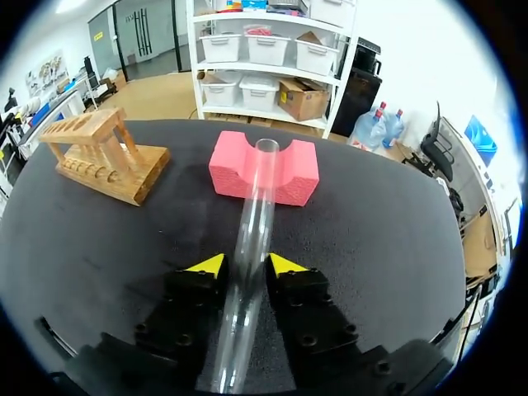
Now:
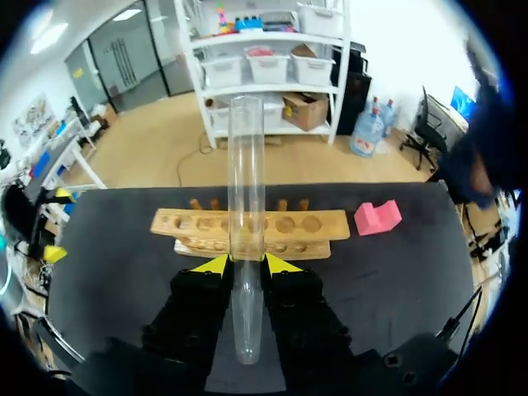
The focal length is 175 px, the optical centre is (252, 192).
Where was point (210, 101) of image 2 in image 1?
[203, 75]
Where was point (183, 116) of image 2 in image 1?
[185, 91]
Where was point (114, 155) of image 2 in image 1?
hidden
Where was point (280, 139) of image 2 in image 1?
[271, 123]
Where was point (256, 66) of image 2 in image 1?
[254, 45]
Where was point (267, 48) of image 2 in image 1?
[267, 28]
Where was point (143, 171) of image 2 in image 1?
hidden
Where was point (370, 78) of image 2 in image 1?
[380, 81]
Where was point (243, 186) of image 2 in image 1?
moved
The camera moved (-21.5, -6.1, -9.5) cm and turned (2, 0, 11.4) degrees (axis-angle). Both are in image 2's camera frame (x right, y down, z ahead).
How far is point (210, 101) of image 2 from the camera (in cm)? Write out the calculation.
Match in image 1: (203, 75)
Lens distortion: too large to triangulate
Estimated depth ≈ 120.6 cm
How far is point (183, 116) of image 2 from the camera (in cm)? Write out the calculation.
Match in image 1: (185, 91)
Lens distortion: too large to triangulate
Estimated depth ≈ 213.5 cm
